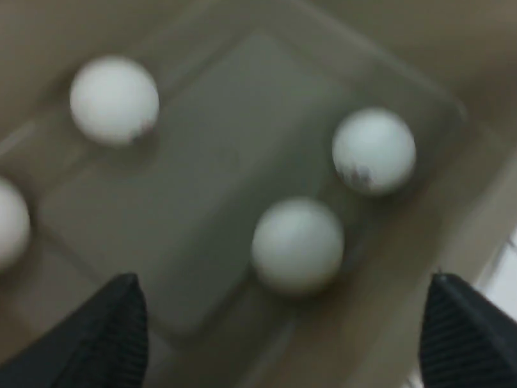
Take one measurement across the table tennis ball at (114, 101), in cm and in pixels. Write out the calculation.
Physical size ≈ 4.2 cm
Opposite edges: (70, 101), (159, 101)
Apparent size = 159 − 70 = 89 px
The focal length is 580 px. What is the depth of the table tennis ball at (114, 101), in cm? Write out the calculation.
Distance from the camera = focal length × physical size / apparent size = 580 × 4.2 / 89 = 27.4 cm
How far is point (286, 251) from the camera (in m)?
0.24
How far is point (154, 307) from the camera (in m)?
0.25
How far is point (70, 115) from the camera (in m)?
0.30
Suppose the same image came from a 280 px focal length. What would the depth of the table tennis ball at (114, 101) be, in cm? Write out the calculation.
Distance from the camera = focal length × physical size / apparent size = 280 × 4.2 / 89 = 13.2 cm
